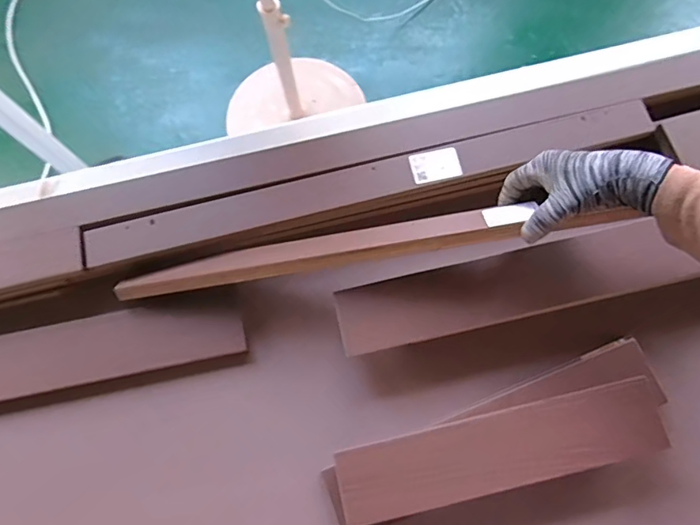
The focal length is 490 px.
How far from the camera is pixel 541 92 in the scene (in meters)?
0.768

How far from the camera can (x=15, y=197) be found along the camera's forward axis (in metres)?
0.746

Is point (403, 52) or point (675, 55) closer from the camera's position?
point (675, 55)

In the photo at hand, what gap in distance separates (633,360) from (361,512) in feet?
1.179

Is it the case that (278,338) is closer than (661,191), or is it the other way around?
(661,191)

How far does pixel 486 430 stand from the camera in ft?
1.767

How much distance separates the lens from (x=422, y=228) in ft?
1.898

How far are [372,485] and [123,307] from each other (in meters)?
0.374

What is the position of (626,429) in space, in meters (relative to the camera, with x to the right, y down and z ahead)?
(0.305, 0.185, 0.537)

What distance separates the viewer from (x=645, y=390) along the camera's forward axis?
548 millimetres

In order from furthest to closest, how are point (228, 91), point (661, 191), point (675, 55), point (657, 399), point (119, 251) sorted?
point (228, 91)
point (675, 55)
point (119, 251)
point (657, 399)
point (661, 191)

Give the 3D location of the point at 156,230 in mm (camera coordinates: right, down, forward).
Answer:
(-245, -40, 623)

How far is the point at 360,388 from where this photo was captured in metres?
0.626

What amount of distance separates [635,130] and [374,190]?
36.1 cm

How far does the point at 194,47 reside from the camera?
164.1 cm

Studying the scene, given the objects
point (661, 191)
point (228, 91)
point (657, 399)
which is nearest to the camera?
point (661, 191)

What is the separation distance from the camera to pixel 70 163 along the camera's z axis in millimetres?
1110

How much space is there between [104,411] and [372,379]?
1.107 ft

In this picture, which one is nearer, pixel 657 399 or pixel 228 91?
pixel 657 399

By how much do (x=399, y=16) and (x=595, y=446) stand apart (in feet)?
5.021

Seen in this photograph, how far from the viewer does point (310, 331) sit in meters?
0.623

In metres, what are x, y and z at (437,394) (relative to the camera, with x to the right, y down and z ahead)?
(0.111, 0.167, 0.615)

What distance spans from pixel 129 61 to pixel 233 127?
479mm
